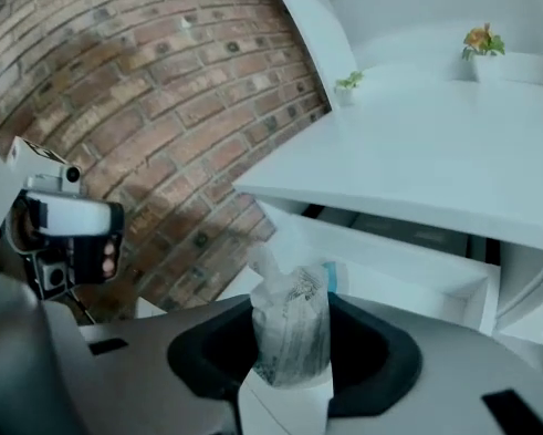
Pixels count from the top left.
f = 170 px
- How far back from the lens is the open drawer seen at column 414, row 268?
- Estimated at 181 millimetres.
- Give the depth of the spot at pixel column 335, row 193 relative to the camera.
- Roughly 133 millimetres from the viewpoint.
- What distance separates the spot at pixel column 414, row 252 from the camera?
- Estimated at 168 millimetres.
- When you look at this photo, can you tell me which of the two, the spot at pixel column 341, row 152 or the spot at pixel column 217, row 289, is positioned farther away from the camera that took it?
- That would be the spot at pixel column 217, row 289.
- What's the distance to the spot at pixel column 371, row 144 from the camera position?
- Roughly 163 millimetres.
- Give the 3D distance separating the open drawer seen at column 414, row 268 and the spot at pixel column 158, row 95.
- Around 558 millimetres.
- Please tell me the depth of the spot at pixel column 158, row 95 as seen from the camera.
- 275 millimetres or so.
